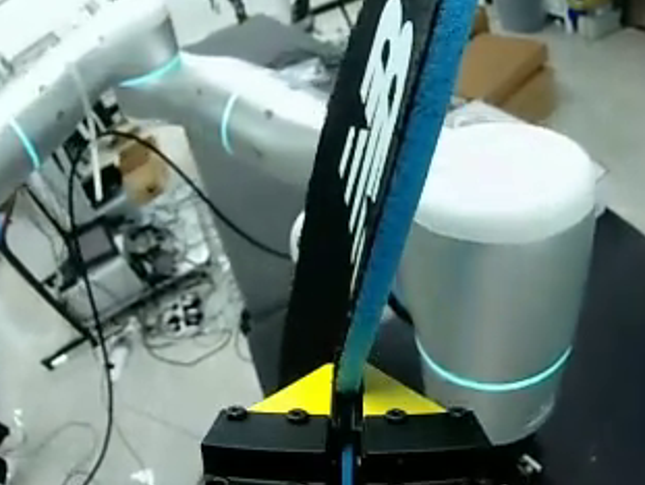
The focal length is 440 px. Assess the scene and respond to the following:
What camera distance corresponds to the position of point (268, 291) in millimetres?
844

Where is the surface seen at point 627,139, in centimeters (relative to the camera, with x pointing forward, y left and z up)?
(188.0, -161.6, 52.3)

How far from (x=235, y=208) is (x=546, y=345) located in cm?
94.2

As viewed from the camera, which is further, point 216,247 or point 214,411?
point 216,247

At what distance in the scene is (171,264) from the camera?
2108mm

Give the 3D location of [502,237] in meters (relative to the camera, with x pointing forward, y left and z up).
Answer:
(0.165, -0.071, 0.001)

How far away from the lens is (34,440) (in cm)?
167.3

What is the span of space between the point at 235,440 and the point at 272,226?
90.0 centimetres

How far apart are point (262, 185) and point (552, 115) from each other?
76.49 inches

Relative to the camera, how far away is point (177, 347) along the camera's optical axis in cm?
184.8

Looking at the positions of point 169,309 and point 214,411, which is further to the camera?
point 169,309

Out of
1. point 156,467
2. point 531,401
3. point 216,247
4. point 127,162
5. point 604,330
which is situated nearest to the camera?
point 531,401

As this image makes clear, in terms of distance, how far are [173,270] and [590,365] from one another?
1.91m

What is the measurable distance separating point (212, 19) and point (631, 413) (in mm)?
4728

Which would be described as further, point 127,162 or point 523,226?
point 127,162

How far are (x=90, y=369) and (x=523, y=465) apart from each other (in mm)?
2105

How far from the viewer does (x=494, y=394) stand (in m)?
0.22

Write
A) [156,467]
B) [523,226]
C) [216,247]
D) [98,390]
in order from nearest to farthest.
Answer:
[523,226], [156,467], [98,390], [216,247]

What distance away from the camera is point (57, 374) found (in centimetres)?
193.9

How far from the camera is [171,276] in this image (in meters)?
2.05

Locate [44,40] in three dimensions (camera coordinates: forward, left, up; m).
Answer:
(3.512, 2.912, 1.999)

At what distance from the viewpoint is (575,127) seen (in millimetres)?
2075

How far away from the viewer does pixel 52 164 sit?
1.84 metres
